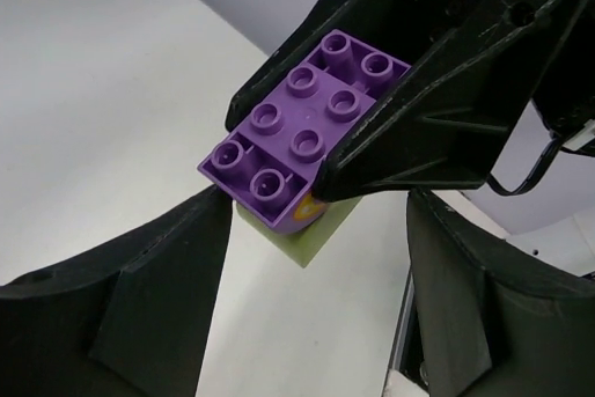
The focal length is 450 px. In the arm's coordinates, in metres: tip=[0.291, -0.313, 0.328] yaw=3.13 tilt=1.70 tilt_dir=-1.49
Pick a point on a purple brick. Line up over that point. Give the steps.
Purple brick: pixel (269, 159)
Spot straight below the gripper: (315, 194)
Offset right in the image ≈ -0.024 m
Offset up in the image ≈ -0.010 m, ignoring height (the point only appears above the landing spot because of the viewpoint)
Image right, in the arm's axes = (cos(yaw), sin(yaw)) = (cos(3.13), sin(3.13)) = (-1.000, 0.012)
Image up, in the arm's axes = (-sin(yaw), cos(yaw)) = (-0.012, -1.000)
Move = offset right × image right + offset up × image up = -0.024 × (-1.000, 0.012) + (-0.010) × (-0.012, -1.000) = (0.024, 0.010) m
New position = tip + move = (0.291, -0.313) + (0.024, 0.010) = (0.315, -0.303) m
Length of the move = √(0.024² + 0.010²) = 0.026 m
Lined up before the move (within 0.02 m)? 0.026 ≥ 0.02, so no
